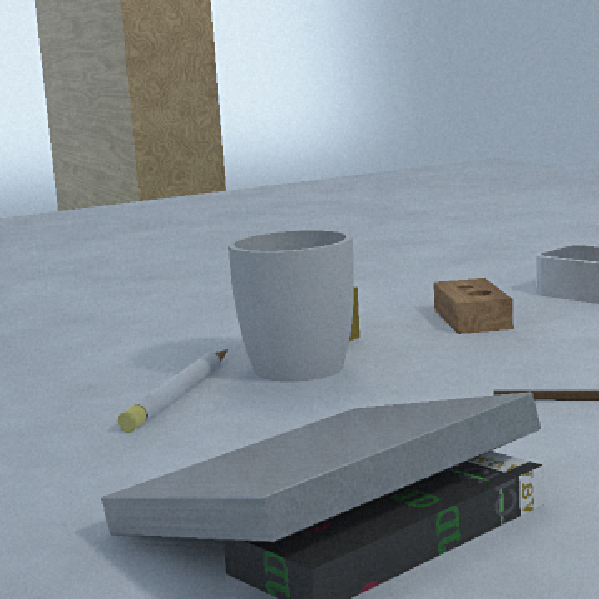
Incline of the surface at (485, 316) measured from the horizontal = 90 deg
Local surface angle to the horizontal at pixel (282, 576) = 90 deg
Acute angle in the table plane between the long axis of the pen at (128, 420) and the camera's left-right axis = 72 deg
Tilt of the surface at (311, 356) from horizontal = 77 deg
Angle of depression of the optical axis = 12 deg
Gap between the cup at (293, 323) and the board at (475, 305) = 75 mm
